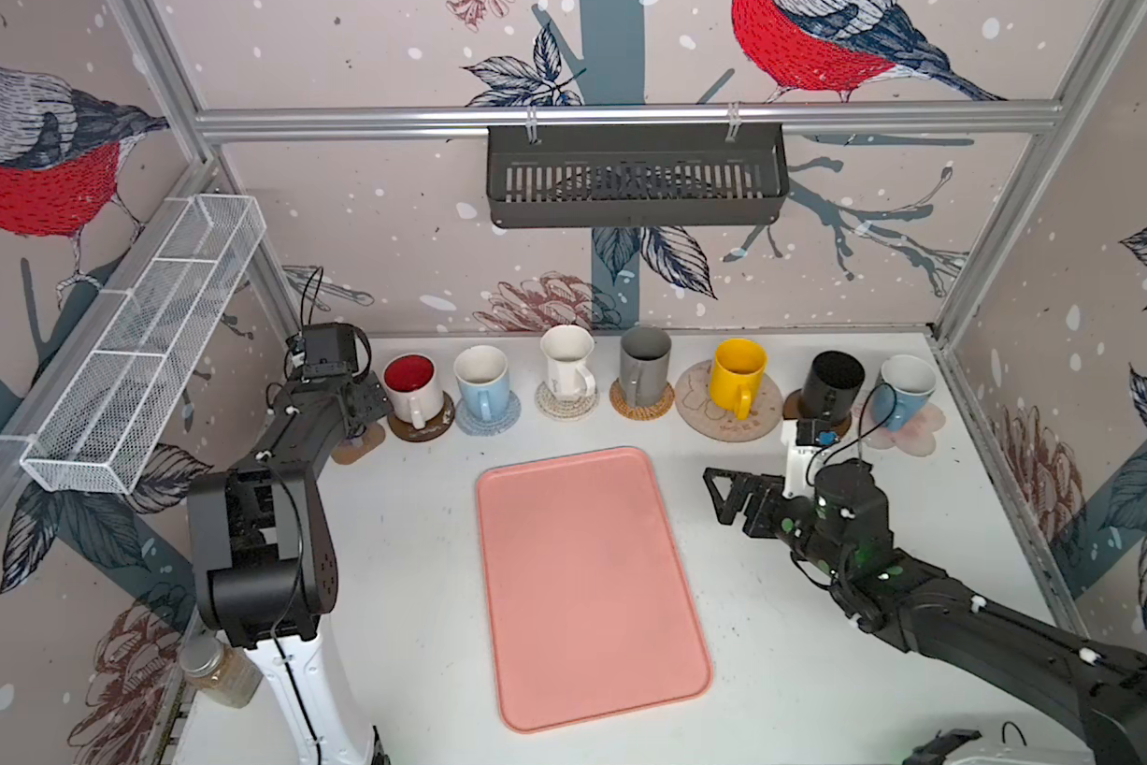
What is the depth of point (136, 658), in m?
0.84
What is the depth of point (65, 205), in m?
0.75
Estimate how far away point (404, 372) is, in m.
1.06
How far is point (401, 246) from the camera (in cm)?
113.2
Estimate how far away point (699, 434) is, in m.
1.10
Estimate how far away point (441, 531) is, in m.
0.98
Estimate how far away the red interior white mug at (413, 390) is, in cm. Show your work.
True span ≈ 13.2 cm
Opposite edges: (405, 351), (421, 430)
Span in the image = sqrt((421 - 405)^2 + (430 - 351)^2) = 81 px
Focal length ≈ 680 px
Distance = focal length * true span / span in the image = 680 * 13.2 / 81 = 110.8 cm
